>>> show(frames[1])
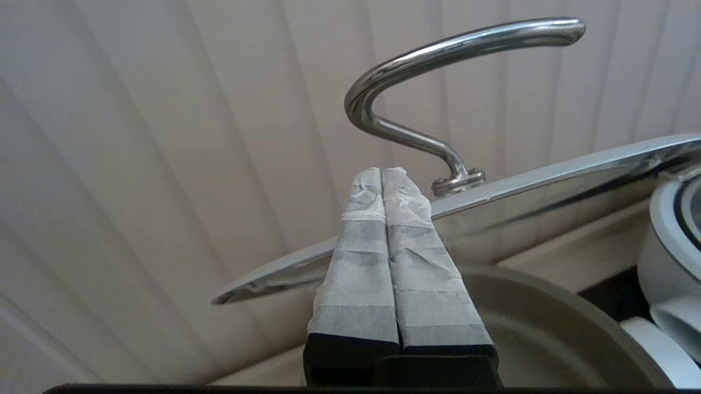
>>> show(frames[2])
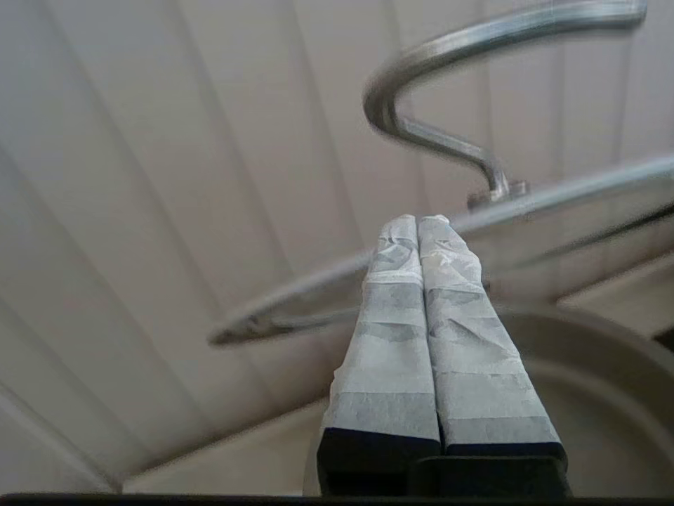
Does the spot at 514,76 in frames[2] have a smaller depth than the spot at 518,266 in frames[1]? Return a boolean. true
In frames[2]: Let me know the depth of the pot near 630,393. 38.6 cm
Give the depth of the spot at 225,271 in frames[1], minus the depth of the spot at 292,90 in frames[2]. 6.1 cm
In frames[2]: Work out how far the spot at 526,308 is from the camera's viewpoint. 44.6 cm
